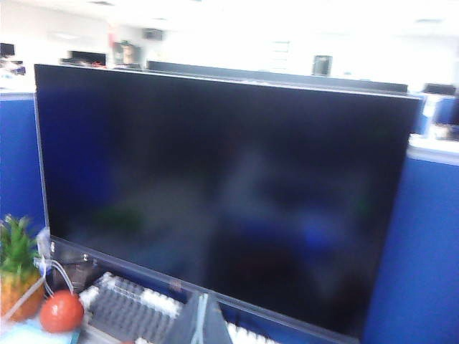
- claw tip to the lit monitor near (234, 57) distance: Not in frame.
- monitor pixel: (222, 186)
